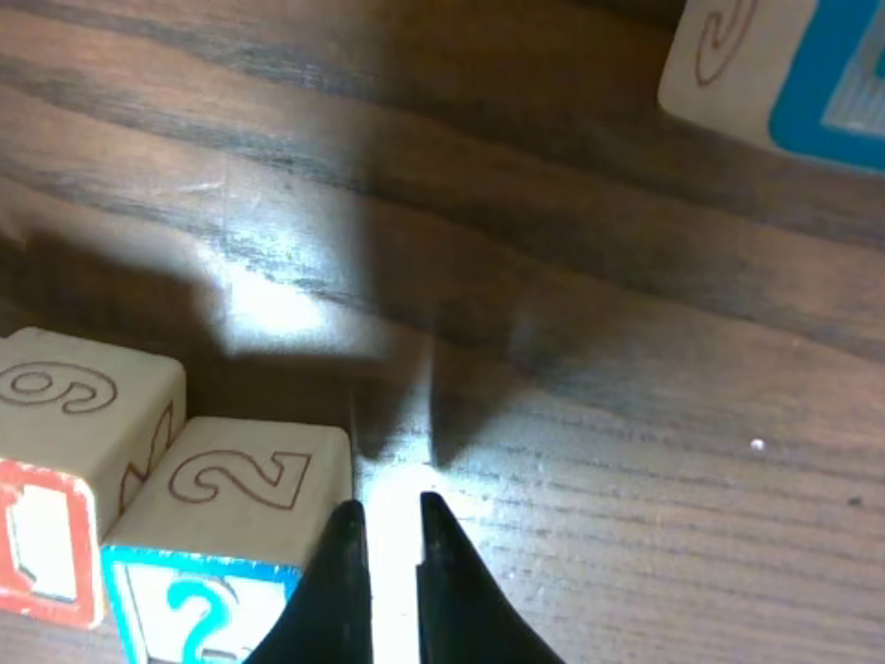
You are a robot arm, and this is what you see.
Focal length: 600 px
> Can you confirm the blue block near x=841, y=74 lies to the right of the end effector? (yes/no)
Yes
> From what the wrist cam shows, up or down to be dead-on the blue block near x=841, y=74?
Up
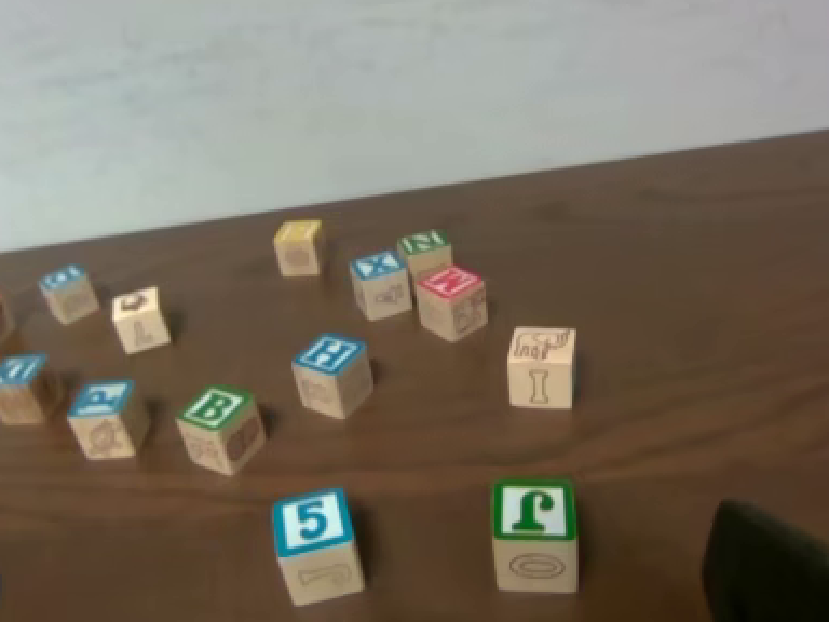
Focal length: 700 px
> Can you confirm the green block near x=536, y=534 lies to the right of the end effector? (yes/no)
Yes
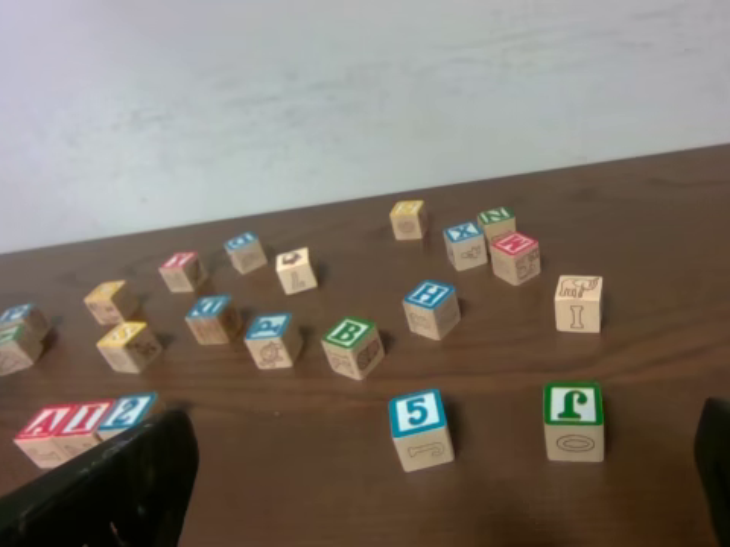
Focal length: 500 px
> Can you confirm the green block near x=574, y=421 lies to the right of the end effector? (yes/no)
Yes
